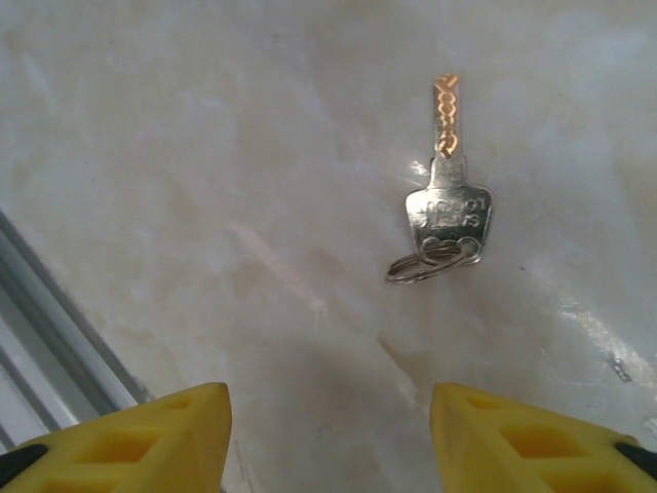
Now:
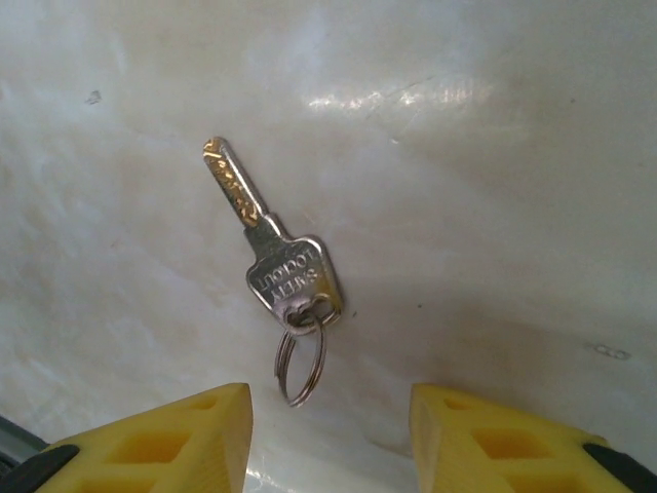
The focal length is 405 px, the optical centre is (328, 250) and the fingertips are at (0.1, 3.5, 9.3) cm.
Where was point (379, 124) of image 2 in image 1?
[611, 136]
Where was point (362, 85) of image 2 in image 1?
[626, 107]
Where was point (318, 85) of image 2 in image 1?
[596, 80]
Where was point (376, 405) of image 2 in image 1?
[413, 318]
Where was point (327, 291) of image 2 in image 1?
[479, 238]
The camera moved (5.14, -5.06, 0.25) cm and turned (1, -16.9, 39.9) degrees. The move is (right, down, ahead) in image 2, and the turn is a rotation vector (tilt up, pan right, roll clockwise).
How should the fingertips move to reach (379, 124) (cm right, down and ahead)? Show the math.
In image 1: (611, 136)
Lens distortion: small
Corrected for the turn = (611, 136) rotated by (-1, 16.9, -39.9) degrees = (631, -122)
Disparity in x = 631 - 379 = 252 px
Pixels from centre = 631 - 328 = 303 px
Depth = (focal length × move right - pixels from centre × move ahead) / disparity = (405 × 5.14 - 303 × 0.25) / 252 = (2081.7 - 75.75) / 252 = 2005.95 / 252 = 8.0 cm
Right of the camera = (x - centre x) × depth / focal length = (379 - 328) × 8.0 / 405 = 1.0 cm
Down from the camera = (y - centre y) × depth / focal length = (124 - 250) × 8.0 / 405 = -2.5 cm
From the fingertips = (right, down, depth) - fingertips = (1.0, -2.5, 8.0) - (0.1, 3.5, 9.3) = (0.9, -6.0, -1.3) cm
Between the fingers? no
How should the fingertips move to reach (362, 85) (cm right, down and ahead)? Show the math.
In image 1: (626, 107)
Lens distortion: small
Corrected for the turn = (626, 107) rotated by (-1, 16.9, -39.9) degrees = (623, -162)
Disparity in x = 623 - 362 = 261 px
Pixels from centre = 623 - 328 = 295 px
Depth = (focal length × move right - pixels from centre × move ahead) / disparity = (405 × 5.14 - 295 × 0.25) / 261 = (2081.7 - 73.75) / 261 = 2007.95 / 261 = 7.7 cm
Right of the camera = (x - centre x) × depth / focal length = (362 - 328) × 7.7 / 405 = 0.6 cm
Down from the camera = (y - centre y) × depth / focal length = (85 - 250) × 7.7 / 405 = -3.1 cm
From the fingertips = (right, down, depth) - fingertips = (0.6, -3.1, 7.7) - (0.1, 3.5, 9.3) = (0.5, -6.6, -1.6) cm
Between the fingers? no
